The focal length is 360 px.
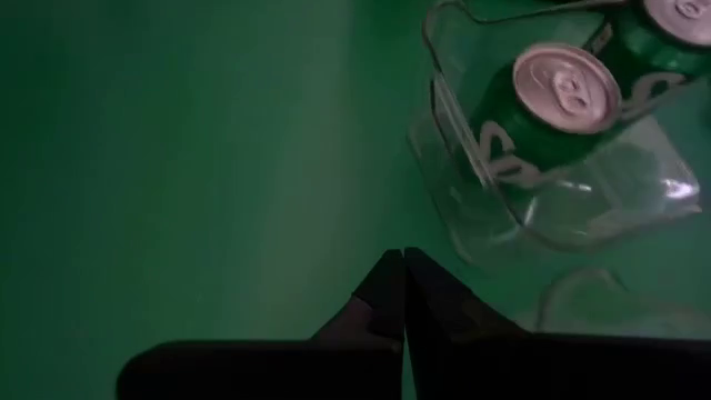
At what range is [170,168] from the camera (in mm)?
276

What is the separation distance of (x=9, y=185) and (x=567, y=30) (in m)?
0.51

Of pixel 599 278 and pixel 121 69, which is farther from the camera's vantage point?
pixel 121 69

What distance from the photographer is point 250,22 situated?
13.35 inches

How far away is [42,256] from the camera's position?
0.24 meters

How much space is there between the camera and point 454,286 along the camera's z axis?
3.09 inches

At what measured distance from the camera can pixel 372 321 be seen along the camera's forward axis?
63mm

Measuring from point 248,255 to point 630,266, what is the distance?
28.2 centimetres

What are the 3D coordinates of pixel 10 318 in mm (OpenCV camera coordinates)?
(-222, 74, 229)

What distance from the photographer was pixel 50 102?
0.29m

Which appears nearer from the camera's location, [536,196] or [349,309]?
[349,309]

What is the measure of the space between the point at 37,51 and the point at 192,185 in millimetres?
197

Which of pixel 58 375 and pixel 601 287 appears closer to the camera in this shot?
pixel 58 375

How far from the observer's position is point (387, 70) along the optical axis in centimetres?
32.8

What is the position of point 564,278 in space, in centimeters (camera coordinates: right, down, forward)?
(15.1, 5.5, 26.1)

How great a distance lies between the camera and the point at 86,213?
0.846 ft

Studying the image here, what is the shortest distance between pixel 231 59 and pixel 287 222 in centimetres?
16.4

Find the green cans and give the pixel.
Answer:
(567, 82)
